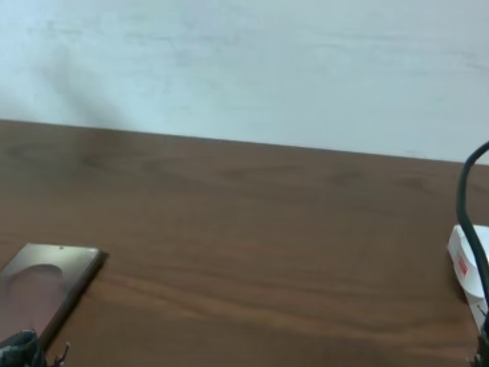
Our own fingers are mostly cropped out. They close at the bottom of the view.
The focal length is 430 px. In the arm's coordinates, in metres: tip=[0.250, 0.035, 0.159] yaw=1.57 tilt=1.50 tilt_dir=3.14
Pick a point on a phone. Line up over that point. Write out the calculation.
Phone: at (28, 297)
Spot straight below the gripper: below the image
Offset right in the image ≈ -0.165 m
Offset up in the image ≈ 0.185 m
Image right, in the arm's axes = (cos(yaw), sin(yaw)) = (cos(1.57), sin(1.57)) = (0.001, 1.000)
Image up, in the arm's axes = (-sin(yaw), cos(yaw)) = (-1.000, 0.001)
Move = offset right * image right + offset up * image up = -0.165 * (0.001, 1.000) + 0.185 * (-1.000, 0.001) = (-0.185, -0.165) m
New position = tip + move = (0.250, 0.035) + (-0.185, -0.165) = (0.065, -0.130) m
Distance to move = sqrt((-0.185)^2 + (-0.165)^2) = 0.248 m
Lined up before moving (within 0.02 m)? 0.248 >= 0.02, so no
